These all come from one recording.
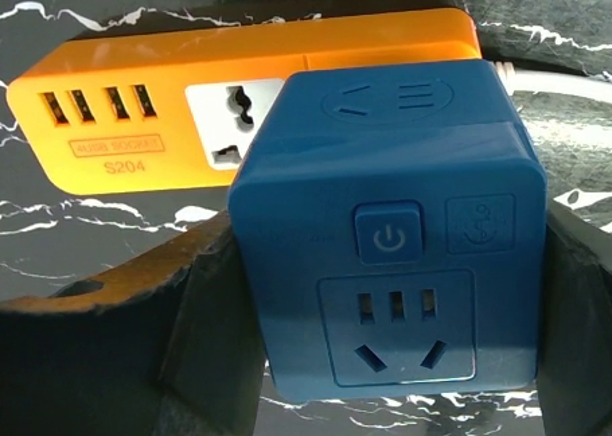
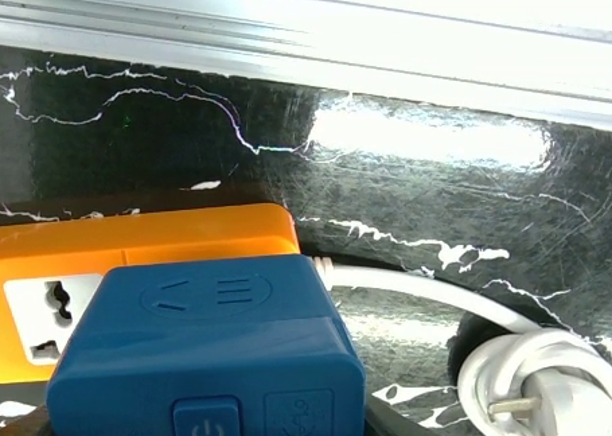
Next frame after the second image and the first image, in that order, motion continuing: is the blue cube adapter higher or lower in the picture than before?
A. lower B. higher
B.
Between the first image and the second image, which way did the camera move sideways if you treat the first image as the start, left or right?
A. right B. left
A.
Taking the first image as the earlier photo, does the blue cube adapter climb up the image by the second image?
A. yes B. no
B.
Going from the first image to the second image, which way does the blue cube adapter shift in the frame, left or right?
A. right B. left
B.
